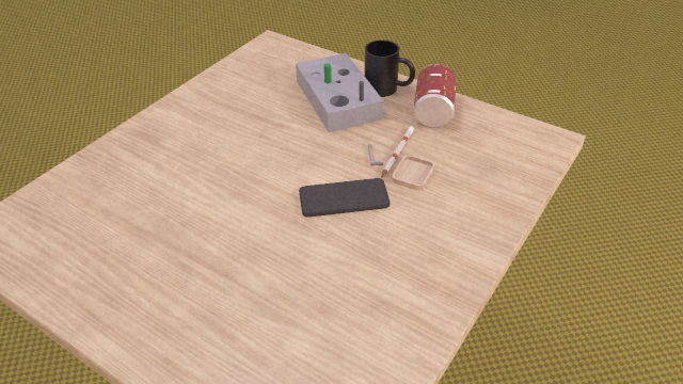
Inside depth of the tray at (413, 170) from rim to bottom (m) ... 0.008
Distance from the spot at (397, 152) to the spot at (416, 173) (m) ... 0.058
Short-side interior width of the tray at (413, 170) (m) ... 0.051
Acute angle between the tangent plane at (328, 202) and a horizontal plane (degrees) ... 0
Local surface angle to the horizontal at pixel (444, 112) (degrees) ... 90
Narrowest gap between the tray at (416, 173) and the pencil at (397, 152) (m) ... 0.011
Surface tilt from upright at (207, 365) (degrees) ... 90
